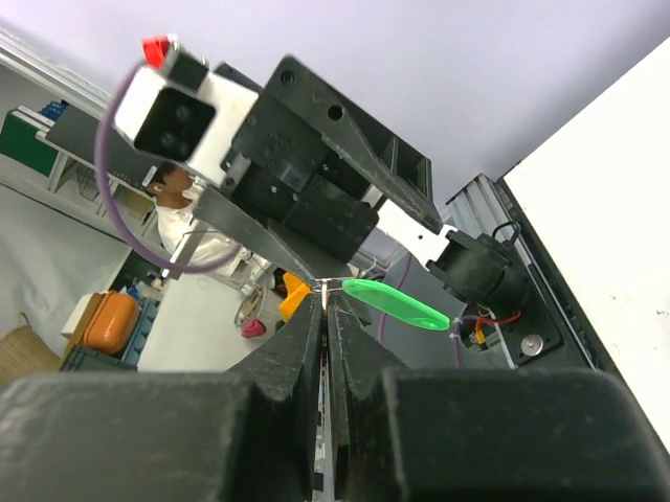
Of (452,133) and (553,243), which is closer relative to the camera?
(553,243)

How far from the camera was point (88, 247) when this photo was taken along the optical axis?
2.864m

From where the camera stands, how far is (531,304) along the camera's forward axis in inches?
21.89

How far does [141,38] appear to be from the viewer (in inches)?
24.52

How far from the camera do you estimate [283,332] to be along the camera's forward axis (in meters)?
0.104

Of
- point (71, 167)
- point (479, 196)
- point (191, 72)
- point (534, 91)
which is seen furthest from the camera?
point (71, 167)

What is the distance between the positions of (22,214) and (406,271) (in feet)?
9.530

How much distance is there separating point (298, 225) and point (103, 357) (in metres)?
2.239

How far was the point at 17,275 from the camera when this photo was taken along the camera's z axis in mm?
2453

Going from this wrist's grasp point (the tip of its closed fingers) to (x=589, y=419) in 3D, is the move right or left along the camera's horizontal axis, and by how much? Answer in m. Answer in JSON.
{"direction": "right", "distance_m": 0.023}

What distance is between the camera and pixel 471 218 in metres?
0.753

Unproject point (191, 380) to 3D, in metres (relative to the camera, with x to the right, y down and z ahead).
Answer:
(-0.011, 0.011, 0.033)

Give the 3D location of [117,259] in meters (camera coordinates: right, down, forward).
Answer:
(-1.553, 0.075, 2.959)

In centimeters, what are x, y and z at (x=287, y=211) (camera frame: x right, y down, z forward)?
(-2.8, -2.3, 25.6)

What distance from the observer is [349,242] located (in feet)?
0.851

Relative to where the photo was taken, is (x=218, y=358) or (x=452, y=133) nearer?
(x=452, y=133)

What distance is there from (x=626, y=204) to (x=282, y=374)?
59.2 cm

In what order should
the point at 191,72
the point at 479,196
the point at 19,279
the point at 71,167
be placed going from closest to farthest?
the point at 191,72 → the point at 479,196 → the point at 19,279 → the point at 71,167

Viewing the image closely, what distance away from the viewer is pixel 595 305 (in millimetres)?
493

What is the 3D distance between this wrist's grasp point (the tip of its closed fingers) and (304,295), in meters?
0.902

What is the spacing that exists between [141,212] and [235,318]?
3.231 ft

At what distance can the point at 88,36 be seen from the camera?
0.621m

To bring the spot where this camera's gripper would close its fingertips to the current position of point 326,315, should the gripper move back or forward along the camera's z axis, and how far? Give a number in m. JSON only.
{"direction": "back", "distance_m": 0.018}

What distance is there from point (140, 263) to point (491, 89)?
9.588 ft

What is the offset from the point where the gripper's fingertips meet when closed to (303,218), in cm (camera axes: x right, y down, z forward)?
(-1.5, -3.8, 10.3)

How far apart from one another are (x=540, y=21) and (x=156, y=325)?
249.2 cm

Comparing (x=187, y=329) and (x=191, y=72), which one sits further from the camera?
(x=187, y=329)
